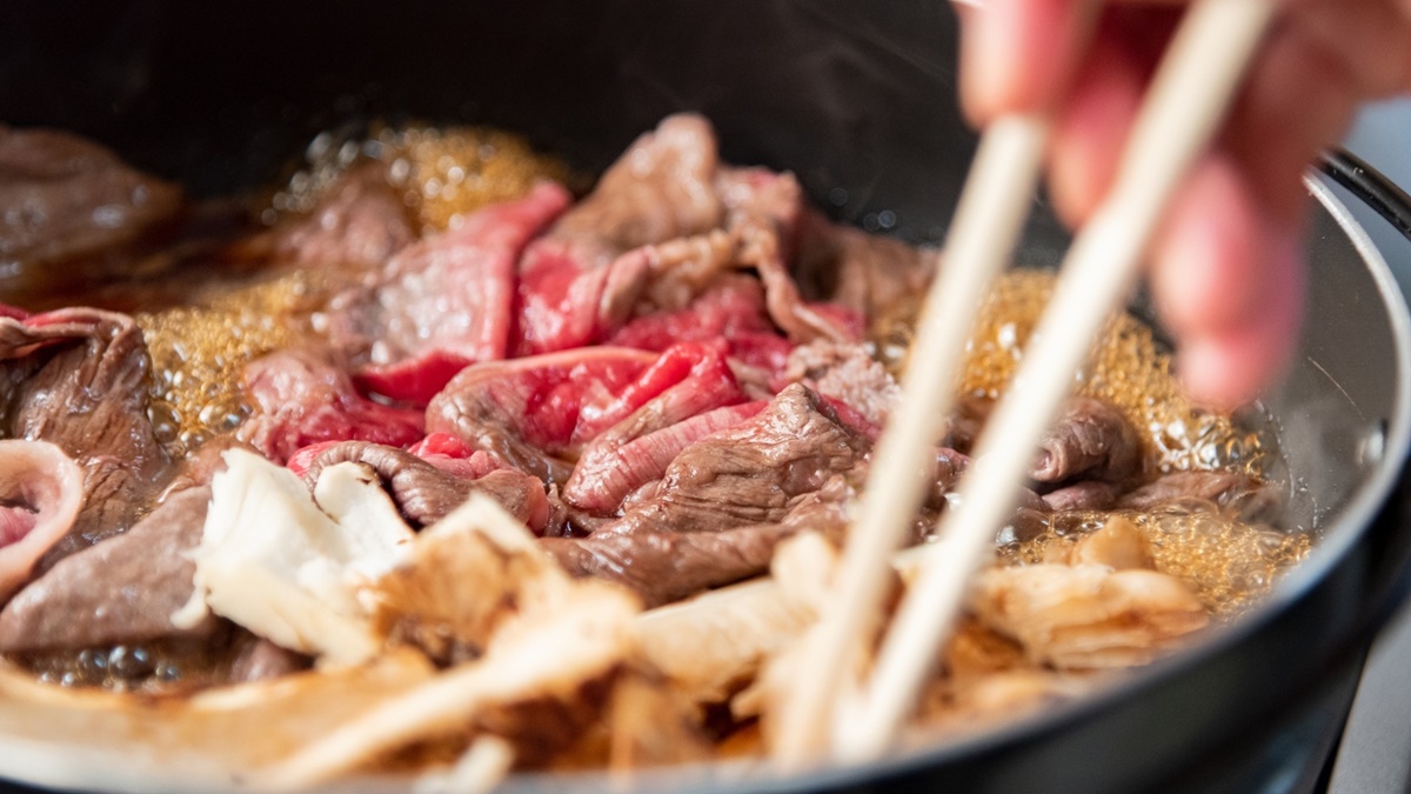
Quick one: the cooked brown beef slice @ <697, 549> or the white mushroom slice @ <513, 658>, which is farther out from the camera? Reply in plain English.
Given the white mushroom slice @ <513, 658> and the cooked brown beef slice @ <697, 549>, the farther one from the lens is the cooked brown beef slice.
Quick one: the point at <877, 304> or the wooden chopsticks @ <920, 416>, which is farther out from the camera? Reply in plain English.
Given the wooden chopsticks @ <920, 416> and the point at <877, 304>, the farther one from the lens is the point at <877, 304>.
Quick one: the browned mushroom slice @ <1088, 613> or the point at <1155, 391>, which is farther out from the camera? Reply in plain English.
Given the point at <1155, 391> and the browned mushroom slice @ <1088, 613>, the farther one from the lens is the point at <1155, 391>.
